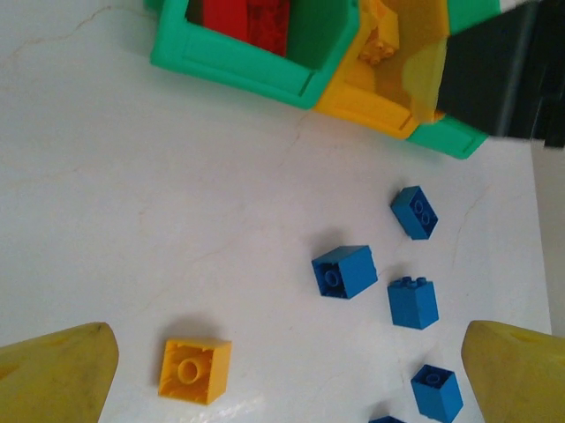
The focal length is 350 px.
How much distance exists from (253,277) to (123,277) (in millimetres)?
89

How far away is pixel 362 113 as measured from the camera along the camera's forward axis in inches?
11.38

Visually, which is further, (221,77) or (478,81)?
(221,77)

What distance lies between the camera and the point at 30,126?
0.181 m

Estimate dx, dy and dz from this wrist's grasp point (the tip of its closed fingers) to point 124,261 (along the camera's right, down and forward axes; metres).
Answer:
(-0.094, -0.005, 0.109)

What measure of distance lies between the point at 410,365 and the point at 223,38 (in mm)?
343

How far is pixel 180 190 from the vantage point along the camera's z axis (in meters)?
0.227

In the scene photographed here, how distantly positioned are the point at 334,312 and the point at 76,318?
0.193 m

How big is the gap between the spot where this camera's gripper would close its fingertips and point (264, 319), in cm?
16.8

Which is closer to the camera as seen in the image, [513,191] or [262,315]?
[262,315]

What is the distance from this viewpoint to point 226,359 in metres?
0.215

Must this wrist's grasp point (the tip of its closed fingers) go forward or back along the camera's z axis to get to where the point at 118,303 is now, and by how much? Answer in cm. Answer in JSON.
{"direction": "forward", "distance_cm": 10.4}

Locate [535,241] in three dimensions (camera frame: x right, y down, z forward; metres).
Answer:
(0.438, 0.052, 0.596)

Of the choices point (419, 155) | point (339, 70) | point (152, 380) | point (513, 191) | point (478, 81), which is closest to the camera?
point (478, 81)

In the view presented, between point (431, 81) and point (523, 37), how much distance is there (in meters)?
0.041

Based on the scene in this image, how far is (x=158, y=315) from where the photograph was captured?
8.27 inches

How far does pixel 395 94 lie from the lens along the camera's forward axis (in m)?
0.339

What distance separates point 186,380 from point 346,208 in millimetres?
194

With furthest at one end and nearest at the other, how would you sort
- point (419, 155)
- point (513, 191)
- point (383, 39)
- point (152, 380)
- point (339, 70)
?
point (513, 191) → point (419, 155) → point (383, 39) → point (339, 70) → point (152, 380)

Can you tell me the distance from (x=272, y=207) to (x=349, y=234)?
0.087 meters

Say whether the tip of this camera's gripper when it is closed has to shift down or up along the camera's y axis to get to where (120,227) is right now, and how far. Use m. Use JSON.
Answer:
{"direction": "up", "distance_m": 0.025}

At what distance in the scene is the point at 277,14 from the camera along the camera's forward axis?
260 millimetres

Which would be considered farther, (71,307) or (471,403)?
(471,403)

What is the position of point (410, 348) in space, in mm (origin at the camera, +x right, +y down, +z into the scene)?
(131, 142, 355)

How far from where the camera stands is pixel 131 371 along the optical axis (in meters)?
0.198

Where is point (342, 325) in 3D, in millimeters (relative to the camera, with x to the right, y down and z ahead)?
(51, 100, 301)

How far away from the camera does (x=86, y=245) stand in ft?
0.627
